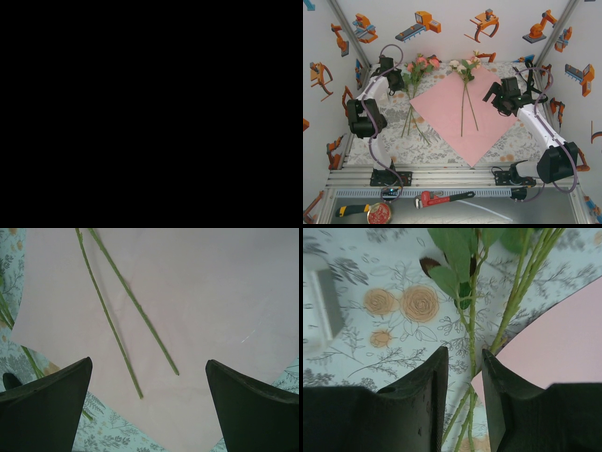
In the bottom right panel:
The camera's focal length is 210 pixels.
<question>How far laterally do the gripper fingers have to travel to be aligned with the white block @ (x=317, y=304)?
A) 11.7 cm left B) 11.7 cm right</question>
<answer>A</answer>
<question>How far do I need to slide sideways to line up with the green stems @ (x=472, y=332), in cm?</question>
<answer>0.9 cm right.</answer>
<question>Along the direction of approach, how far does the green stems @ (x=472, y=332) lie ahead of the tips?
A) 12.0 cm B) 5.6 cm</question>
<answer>B</answer>
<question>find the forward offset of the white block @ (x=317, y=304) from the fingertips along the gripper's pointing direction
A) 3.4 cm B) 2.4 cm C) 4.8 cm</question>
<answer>A</answer>
